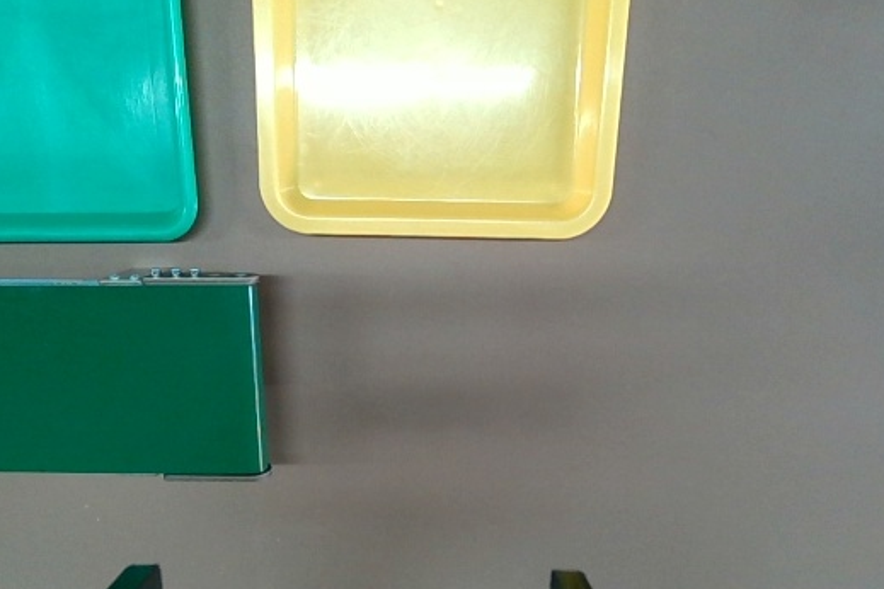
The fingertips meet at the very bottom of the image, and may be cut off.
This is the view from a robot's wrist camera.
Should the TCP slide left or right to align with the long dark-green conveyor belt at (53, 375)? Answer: left
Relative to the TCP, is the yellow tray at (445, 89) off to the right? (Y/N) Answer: Y
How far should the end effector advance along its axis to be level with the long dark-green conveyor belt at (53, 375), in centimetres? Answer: 33.8 cm
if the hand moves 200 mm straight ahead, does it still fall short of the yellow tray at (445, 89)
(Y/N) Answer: Y
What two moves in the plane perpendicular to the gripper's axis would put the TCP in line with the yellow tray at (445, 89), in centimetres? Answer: 4.4 cm right and 21.5 cm up
